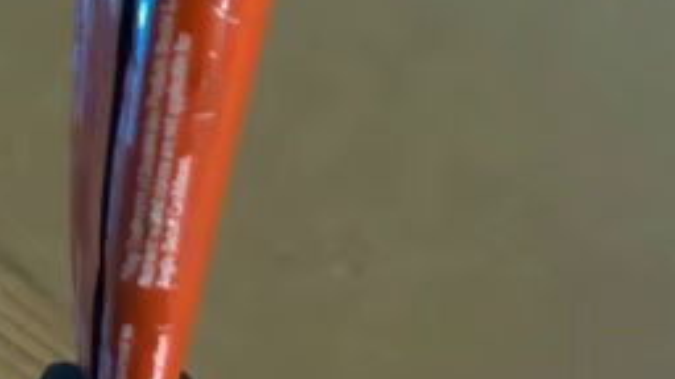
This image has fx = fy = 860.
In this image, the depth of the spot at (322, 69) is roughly 28.0cm.
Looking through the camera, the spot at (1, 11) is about 24.5cm away.
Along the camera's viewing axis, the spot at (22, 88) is 26.9cm out.
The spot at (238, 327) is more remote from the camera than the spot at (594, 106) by 8.2cm.
